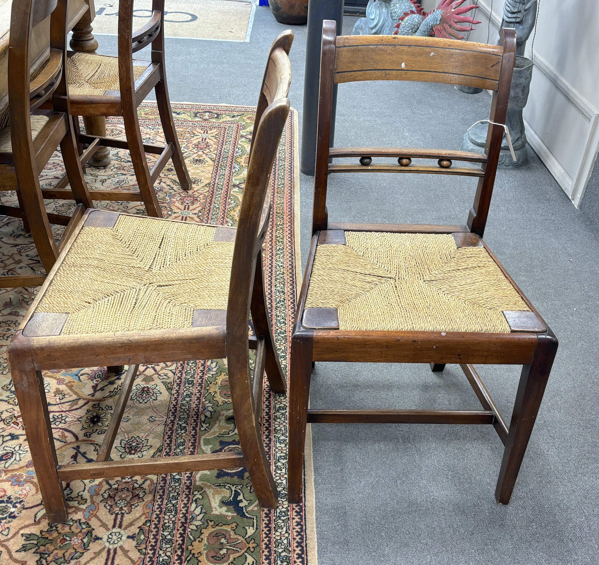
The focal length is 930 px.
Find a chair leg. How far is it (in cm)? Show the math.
Position in the image: (37, 426)
Edge pixels: (17, 335), (58, 520)
Apparent size = √((58 - 17)² + (520 - 335)²) = 189 px
True size ≈ 38.0 cm
Depth = focal length × true size / apparent size = 930 × 38.0 / 189 = 187.0 cm
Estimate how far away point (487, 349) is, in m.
1.844
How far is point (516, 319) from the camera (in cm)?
187.6
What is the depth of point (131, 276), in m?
1.952
